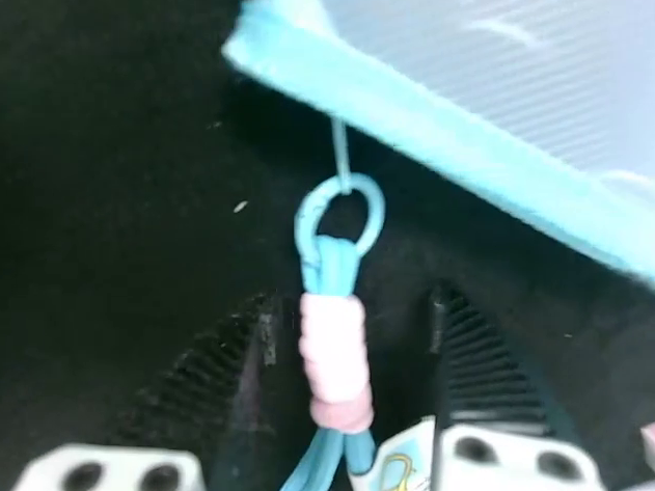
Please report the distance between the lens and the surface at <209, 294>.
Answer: 4.8 inches.
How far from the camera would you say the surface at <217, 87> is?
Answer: 4.1 inches.
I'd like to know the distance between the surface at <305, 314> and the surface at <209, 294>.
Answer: 1.1 inches.
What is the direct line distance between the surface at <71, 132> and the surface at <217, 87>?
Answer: 1.4 inches.
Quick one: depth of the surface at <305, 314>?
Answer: 4.4 inches.
